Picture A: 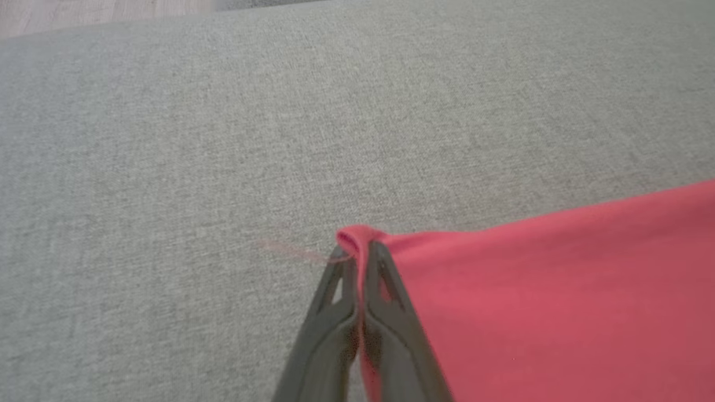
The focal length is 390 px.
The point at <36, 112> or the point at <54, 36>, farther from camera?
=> the point at <54, 36>
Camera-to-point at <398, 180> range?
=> 152 millimetres
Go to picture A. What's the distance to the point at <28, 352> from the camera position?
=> 113 millimetres
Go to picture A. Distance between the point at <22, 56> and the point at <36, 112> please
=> 62 millimetres
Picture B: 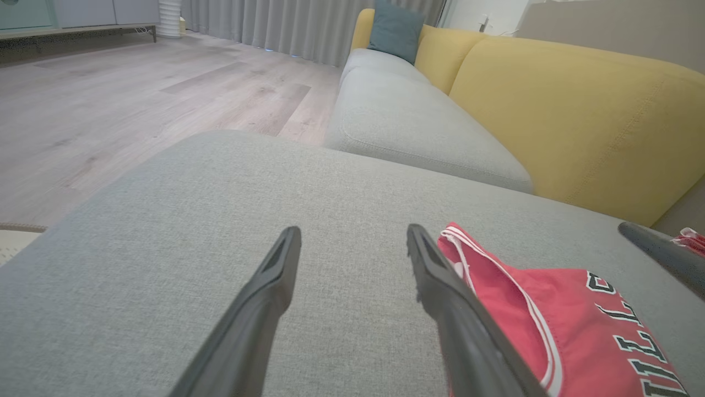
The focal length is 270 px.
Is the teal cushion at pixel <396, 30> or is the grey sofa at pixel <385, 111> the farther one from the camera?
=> the teal cushion
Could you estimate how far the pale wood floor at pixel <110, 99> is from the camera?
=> 1275 millimetres
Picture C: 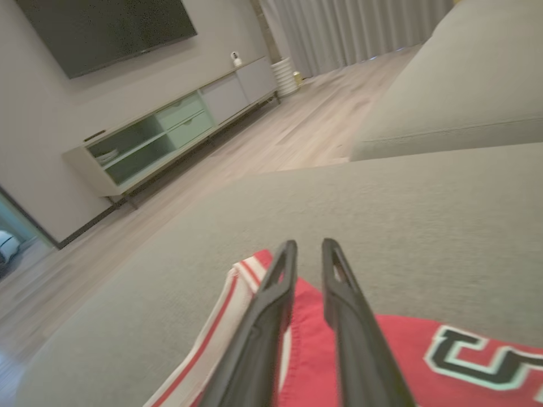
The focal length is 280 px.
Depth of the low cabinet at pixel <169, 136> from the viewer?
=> 2286 millimetres
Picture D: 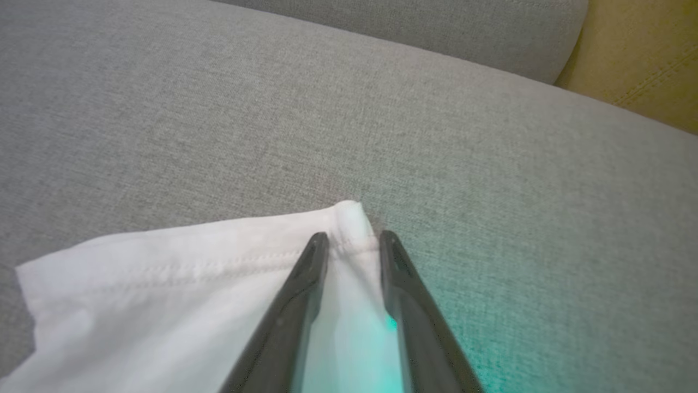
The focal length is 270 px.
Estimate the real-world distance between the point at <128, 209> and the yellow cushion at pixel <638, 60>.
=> 395 millimetres
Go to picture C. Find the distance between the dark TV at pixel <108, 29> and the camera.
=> 2182 millimetres
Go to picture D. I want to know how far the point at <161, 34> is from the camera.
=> 136 millimetres
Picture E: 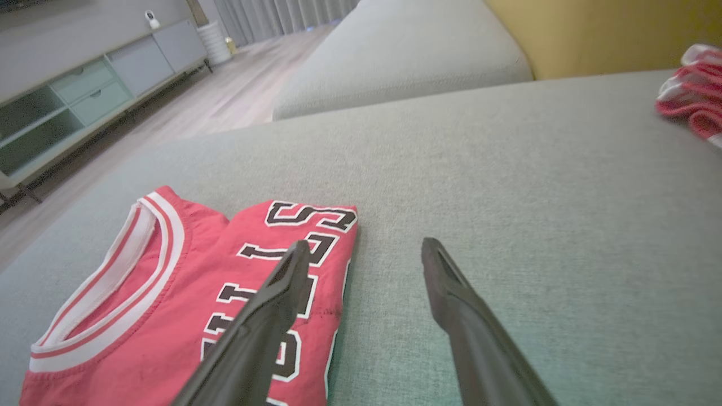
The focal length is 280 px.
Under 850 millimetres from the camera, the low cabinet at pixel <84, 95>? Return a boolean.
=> false
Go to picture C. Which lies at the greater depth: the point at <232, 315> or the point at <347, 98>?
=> the point at <347, 98>
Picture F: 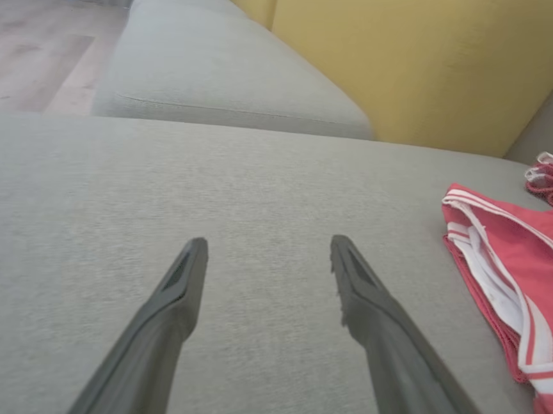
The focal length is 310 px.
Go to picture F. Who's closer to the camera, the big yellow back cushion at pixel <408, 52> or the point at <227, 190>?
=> the point at <227, 190>
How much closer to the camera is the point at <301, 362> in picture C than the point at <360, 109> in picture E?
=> 247 millimetres
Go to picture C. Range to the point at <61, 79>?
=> 2033 millimetres
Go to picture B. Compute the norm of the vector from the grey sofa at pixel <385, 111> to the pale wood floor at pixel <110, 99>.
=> 1404 millimetres
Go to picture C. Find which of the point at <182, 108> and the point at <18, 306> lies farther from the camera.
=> the point at <182, 108>
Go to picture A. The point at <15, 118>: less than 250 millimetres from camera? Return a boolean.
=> true
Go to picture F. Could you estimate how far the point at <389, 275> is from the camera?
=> 230 millimetres
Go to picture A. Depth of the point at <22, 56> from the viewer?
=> 211 millimetres
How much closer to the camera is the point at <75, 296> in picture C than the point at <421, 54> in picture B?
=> 959 millimetres
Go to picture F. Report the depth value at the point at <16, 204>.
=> 206 millimetres
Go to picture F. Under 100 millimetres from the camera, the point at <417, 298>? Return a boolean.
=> false
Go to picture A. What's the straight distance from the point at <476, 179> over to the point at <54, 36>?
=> 256 millimetres
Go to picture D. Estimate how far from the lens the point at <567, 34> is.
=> 248 millimetres
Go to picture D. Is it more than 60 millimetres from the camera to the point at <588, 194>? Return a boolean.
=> true
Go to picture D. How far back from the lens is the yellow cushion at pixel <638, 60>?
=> 228 millimetres
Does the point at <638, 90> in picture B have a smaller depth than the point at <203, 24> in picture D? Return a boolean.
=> false
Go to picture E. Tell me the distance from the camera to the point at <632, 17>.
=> 361 millimetres
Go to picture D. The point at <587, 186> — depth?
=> 115 millimetres
